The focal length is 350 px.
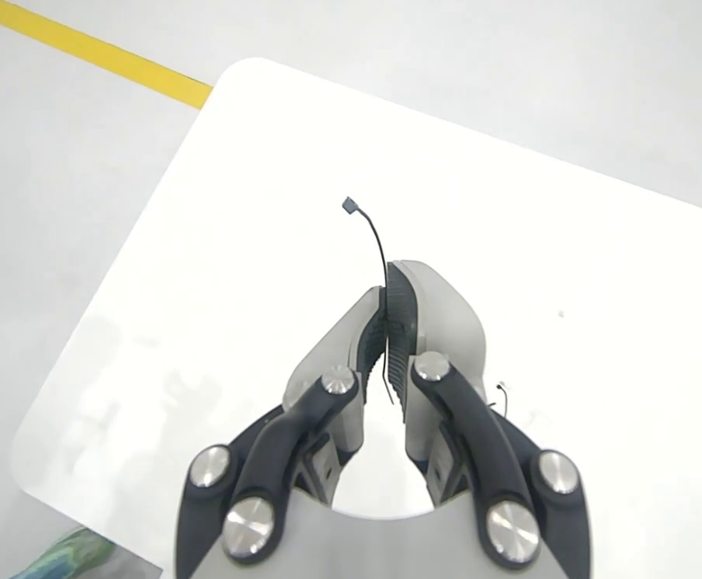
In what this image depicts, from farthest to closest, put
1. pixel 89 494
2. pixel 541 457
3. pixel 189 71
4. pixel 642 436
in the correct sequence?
pixel 189 71
pixel 89 494
pixel 642 436
pixel 541 457

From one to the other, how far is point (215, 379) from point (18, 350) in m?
1.23

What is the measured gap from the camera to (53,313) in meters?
1.25

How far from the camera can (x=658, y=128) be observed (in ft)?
3.33

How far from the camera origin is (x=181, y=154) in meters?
0.48

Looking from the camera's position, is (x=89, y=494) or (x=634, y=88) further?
(x=634, y=88)

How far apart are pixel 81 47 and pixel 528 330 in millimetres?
1887

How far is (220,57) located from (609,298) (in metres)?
1.51

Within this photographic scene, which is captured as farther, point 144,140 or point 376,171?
point 144,140

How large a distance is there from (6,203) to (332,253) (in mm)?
1520

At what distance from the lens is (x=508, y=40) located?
115.1 centimetres

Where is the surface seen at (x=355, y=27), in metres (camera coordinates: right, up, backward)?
(0.023, 0.968, -1.259)

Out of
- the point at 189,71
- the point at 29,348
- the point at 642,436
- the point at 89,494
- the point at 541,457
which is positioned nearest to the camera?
the point at 541,457

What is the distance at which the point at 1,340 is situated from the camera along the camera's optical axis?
1253 millimetres

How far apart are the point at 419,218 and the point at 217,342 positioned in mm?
282

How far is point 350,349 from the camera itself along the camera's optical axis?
0.324 feet

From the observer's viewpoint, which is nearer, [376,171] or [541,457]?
[541,457]

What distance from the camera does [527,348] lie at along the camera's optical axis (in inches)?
14.57

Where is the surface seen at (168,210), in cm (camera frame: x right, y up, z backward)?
(-22.9, 10.2, -46.5)

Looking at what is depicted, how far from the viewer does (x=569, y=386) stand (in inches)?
14.05

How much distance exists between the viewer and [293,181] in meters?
0.45

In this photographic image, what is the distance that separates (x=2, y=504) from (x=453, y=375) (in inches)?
64.19

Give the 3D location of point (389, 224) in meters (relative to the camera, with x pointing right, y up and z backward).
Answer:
(0.049, 0.079, -0.418)
